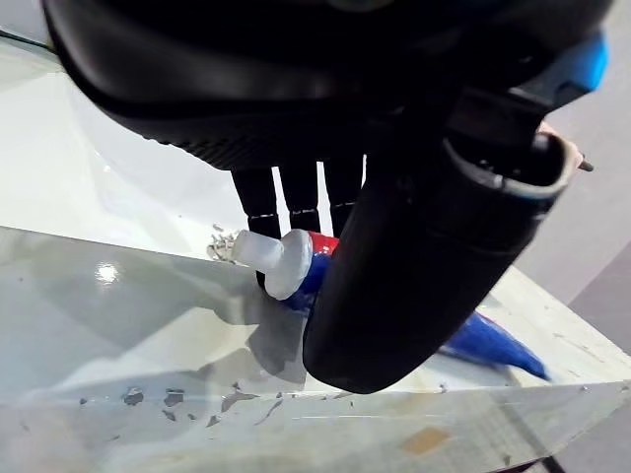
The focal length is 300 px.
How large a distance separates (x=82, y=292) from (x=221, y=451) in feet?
0.29

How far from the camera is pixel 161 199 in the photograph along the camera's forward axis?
1.250 feet

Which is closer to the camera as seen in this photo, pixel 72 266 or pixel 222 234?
pixel 72 266

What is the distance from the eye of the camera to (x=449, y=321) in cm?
6.1

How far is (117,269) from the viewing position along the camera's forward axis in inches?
5.03

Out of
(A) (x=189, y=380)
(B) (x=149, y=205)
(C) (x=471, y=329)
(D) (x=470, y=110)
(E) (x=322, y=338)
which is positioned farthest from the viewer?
(B) (x=149, y=205)

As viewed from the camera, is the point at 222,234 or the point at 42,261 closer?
the point at 42,261

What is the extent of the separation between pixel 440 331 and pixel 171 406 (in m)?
0.10

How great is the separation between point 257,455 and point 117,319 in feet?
0.30

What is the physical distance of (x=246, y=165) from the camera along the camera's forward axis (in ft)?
0.28

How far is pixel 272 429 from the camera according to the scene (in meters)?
0.14

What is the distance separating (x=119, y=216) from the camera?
12.66 inches

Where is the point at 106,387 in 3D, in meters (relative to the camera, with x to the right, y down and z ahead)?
(-0.073, 0.046, 0.097)

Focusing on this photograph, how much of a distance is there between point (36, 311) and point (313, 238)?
0.10 metres

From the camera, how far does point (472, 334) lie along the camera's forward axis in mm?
169

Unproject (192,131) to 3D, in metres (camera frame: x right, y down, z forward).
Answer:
(-0.028, -0.024, 0.061)

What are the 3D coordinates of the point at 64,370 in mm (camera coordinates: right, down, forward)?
(-85, 39, 95)

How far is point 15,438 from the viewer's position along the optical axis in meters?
0.10

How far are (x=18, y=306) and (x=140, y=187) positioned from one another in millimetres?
317

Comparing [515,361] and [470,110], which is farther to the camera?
[515,361]

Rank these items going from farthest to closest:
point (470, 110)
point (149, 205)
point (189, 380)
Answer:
point (149, 205) → point (189, 380) → point (470, 110)

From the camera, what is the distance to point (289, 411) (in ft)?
0.43

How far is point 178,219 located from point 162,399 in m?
0.32
